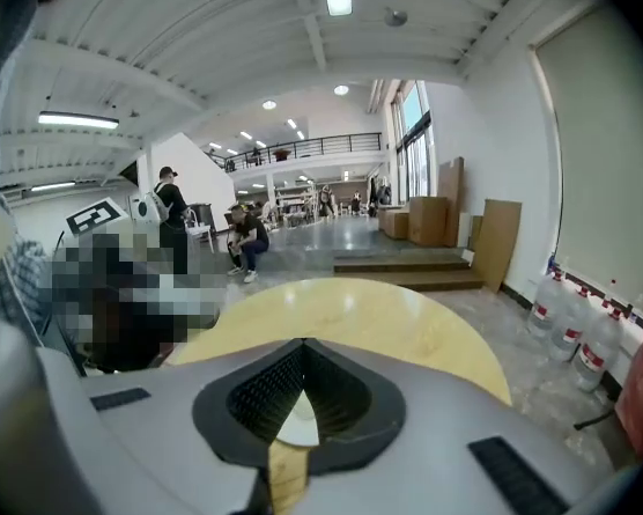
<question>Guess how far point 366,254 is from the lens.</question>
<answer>roughly 2341 millimeters</answer>
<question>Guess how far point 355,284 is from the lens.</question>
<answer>roughly 503 millimeters</answer>
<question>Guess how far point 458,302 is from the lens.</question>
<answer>roughly 1486 millimeters</answer>
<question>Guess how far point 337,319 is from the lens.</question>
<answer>roughly 360 millimeters</answer>
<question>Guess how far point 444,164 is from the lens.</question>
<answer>roughly 2218 millimeters</answer>
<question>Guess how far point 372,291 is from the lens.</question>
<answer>roughly 464 millimeters</answer>
